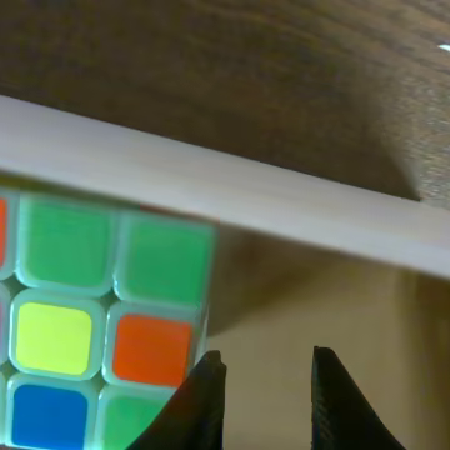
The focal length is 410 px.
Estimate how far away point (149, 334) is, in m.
0.10
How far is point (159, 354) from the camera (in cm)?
10.2
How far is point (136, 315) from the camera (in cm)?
10.1
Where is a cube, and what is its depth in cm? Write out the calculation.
Location: (58, 323)
Edge pixels: (12, 330), (102, 339)
Apparent span = √((102 - 12)² + (339 - 330)²) = 90 px
True span ≈ 2.3 cm
Distance from the camera = focal length · true span / apparent span = 410 · 2.3 / 90 = 10.5 cm
